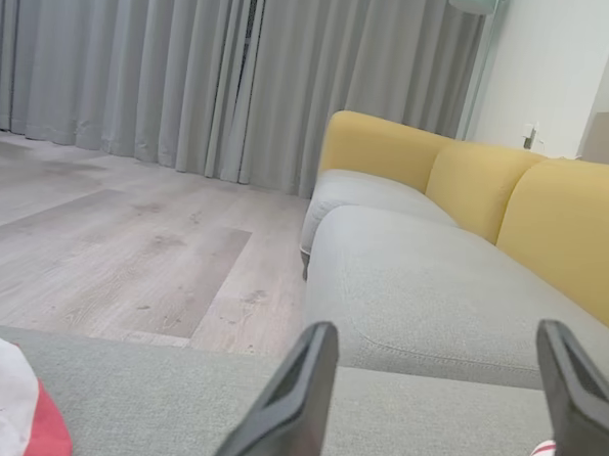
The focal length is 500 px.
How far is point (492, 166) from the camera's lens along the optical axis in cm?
186.8

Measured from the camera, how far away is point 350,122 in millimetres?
2887

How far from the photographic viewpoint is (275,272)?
1.95 metres

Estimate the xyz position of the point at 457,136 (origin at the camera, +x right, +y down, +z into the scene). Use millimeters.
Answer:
(1107, -683, 3649)

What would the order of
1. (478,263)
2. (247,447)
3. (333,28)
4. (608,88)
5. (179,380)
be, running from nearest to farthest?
(247,447)
(179,380)
(478,263)
(608,88)
(333,28)

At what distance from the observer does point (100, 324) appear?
130.3 cm

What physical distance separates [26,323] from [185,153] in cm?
258.9

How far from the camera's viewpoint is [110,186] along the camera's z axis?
2796 mm

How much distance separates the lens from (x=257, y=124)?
3713 mm

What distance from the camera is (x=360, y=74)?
3.63 m

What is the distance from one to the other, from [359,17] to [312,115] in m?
0.71

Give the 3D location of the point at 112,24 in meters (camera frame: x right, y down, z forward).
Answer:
(-1.149, -1.247, 3.639)

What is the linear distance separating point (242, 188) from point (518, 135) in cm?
181.8

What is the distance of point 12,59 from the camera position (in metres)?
3.65

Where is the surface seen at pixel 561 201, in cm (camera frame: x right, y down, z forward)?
(70.4, -8.3, 129.6)

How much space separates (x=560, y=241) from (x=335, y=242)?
604mm

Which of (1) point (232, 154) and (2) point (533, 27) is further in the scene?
(1) point (232, 154)

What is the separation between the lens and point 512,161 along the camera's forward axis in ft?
5.75

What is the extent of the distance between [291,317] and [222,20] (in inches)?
103.08

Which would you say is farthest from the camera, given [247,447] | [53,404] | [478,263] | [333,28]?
[333,28]

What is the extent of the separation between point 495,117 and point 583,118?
3.435 feet

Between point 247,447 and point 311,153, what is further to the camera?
point 311,153
